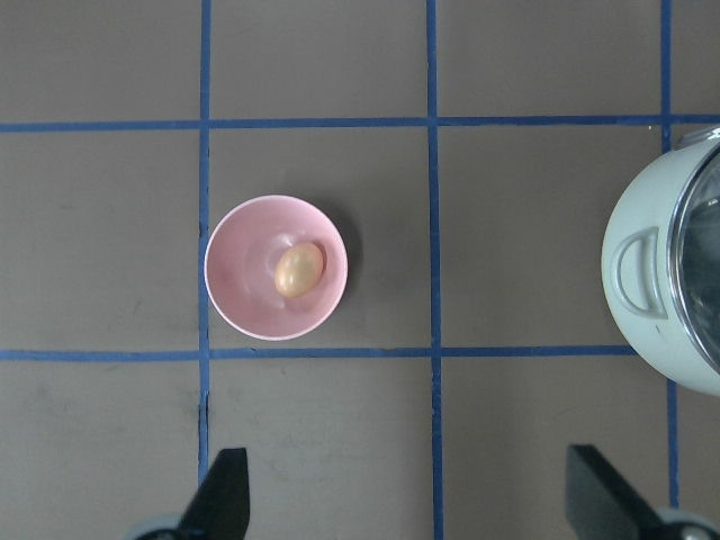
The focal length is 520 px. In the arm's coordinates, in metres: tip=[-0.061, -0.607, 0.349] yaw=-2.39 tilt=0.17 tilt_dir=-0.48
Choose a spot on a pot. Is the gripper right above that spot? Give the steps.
Pot: at (660, 244)
Going straight down, the gripper lands at: (397, 350)
Offset right in the image ≈ 0.204 m
Offset up in the image ≈ 0.089 m
Image right, in the arm's axes = (cos(yaw), sin(yaw)) = (cos(-2.39), sin(-2.39)) = (-0.731, -0.683)
Image up, in the arm's axes = (-sin(yaw), cos(yaw)) = (0.683, -0.731)
Move = offset right × image right + offset up × image up = 0.204 × (-0.731, -0.683) + 0.089 × (0.683, -0.731) = (-0.088, -0.204) m
Target = tip + move = (-0.061, -0.607) + (-0.088, -0.204) = (-0.149, -0.811) m
Length of the move = √((-0.088)² + (-0.204)²) = 0.222 m
Lined up (within 0.02 m)? 0.222 ≥ 0.02, so no
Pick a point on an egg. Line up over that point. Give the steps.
Egg: at (298, 270)
Going straight down, the gripper lands at: (397, 350)
Offset right in the image ≈ -0.089 m
Offset up in the image ≈ 0.076 m
Image right, in the arm's axes = (cos(yaw), sin(yaw)) = (cos(-2.39), sin(-2.39)) = (-0.731, -0.683)
Image up, in the arm's axes = (-sin(yaw), cos(yaw)) = (0.683, -0.731)
Move = offset right × image right + offset up × image up = -0.089 × (-0.731, -0.683) + 0.076 × (0.683, -0.731) = (0.117, 0.005) m
Target = tip + move = (-0.061, -0.607) + (0.117, 0.005) = (0.056, -0.602) m
Length of the move = √(0.117² + 0.005²) = 0.117 m
Lined up before the move (within 0.02 m)? 0.117 ≥ 0.02, so no
